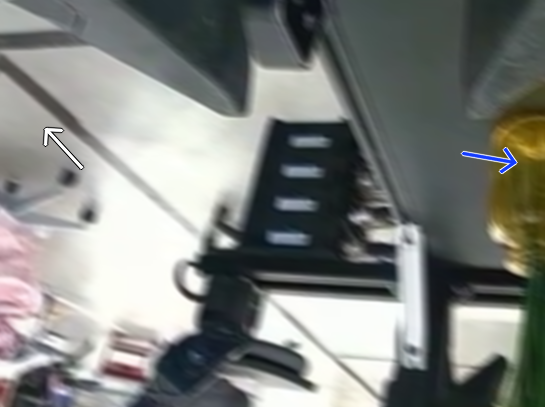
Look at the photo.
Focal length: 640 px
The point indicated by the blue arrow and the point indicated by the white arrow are 98 inches apart.
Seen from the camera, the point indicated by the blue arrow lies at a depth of 15 inches.
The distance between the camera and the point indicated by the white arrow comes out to 105 inches.
